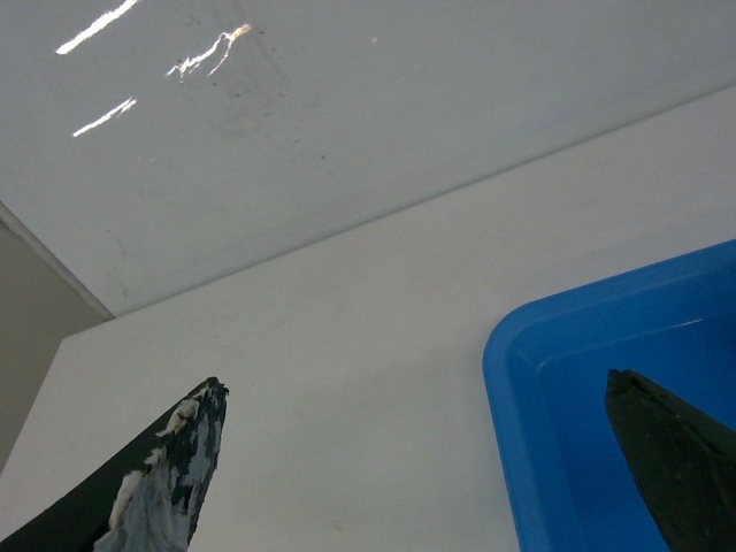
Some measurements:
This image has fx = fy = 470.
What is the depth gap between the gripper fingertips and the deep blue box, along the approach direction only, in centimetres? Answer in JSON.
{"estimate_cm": 12.0}
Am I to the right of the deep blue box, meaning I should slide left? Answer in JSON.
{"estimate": false}
